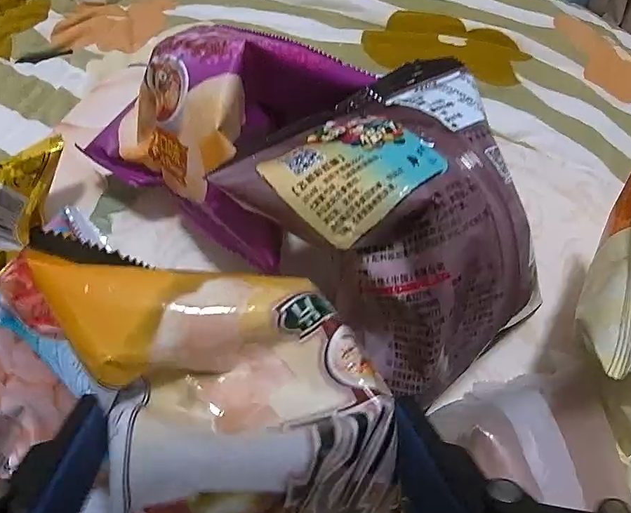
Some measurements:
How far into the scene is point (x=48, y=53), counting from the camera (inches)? 24.0
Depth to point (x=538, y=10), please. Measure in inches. 27.1
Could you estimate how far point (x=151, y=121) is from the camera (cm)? 16.7
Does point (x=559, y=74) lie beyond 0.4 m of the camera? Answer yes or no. Yes
